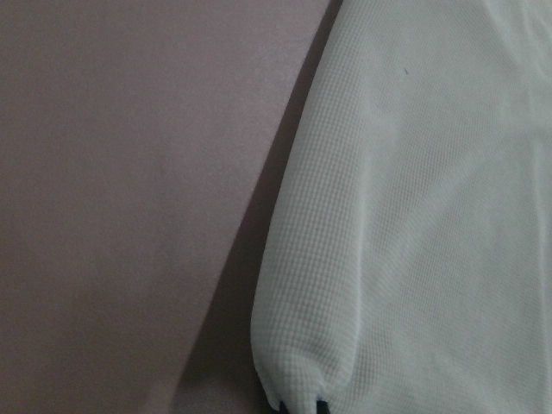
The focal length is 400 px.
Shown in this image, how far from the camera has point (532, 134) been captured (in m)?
0.298

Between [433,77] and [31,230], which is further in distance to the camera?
[433,77]

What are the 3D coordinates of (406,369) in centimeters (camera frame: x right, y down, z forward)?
(6.3, 7.8, 19.5)

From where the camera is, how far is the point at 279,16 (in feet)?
0.632

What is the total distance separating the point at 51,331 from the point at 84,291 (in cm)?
1.5

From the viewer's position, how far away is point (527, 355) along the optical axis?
0.864 ft

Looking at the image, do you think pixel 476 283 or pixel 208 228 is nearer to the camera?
pixel 208 228

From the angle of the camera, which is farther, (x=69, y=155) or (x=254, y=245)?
(x=254, y=245)

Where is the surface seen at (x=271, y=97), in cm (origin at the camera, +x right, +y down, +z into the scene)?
(-0.2, -5.1, 18.3)

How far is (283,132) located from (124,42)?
2.92 inches

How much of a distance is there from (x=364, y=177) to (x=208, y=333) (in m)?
0.098

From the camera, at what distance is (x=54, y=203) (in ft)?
0.434

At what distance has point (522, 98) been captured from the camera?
0.298m

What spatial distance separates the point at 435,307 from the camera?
0.722ft

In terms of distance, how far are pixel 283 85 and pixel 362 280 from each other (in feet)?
0.322

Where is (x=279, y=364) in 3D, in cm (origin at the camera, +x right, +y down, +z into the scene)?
(0.1, 5.5, 14.2)

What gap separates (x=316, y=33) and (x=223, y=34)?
54 mm

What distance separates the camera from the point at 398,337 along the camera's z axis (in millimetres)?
197

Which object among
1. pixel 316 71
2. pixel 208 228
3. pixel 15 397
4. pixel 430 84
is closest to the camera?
pixel 15 397

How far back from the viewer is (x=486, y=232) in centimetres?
25.5

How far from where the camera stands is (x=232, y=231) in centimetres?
16.4

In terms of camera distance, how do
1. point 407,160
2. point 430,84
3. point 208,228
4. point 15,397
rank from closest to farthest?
1. point 15,397
2. point 208,228
3. point 407,160
4. point 430,84

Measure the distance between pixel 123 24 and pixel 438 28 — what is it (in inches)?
7.64
